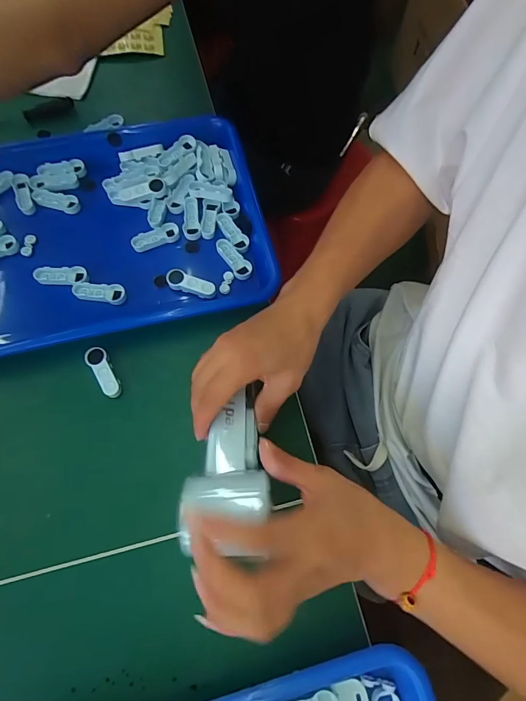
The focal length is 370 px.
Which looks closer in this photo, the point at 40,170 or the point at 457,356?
the point at 457,356

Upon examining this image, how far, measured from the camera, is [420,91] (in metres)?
0.26

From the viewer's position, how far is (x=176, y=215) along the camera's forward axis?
40.1 cm

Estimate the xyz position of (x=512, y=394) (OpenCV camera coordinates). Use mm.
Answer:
(145, 26, 215)

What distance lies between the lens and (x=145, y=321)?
0.34m

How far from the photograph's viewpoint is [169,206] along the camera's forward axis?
1.320 feet

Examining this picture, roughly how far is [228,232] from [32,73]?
0.687 ft

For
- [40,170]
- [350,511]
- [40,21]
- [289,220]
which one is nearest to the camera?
[350,511]

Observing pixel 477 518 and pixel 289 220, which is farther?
pixel 289 220

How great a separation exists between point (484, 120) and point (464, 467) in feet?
0.72

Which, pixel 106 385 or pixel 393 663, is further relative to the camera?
pixel 106 385

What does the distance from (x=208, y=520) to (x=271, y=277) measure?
22.9cm

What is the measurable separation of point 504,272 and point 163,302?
28.7 centimetres

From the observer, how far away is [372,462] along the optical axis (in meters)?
0.38

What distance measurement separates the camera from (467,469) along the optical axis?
0.824ft

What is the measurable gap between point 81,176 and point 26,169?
0.183 feet

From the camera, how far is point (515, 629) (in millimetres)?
226

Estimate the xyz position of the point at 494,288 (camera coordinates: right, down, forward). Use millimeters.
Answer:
(137, -37, 219)

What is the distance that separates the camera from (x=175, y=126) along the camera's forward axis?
0.41 meters

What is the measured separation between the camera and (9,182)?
1.298 feet

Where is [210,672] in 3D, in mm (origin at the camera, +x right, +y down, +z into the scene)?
(-40, 243, 280)

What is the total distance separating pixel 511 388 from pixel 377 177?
197 mm

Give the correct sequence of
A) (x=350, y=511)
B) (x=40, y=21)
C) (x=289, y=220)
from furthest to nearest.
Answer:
1. (x=289, y=220)
2. (x=40, y=21)
3. (x=350, y=511)
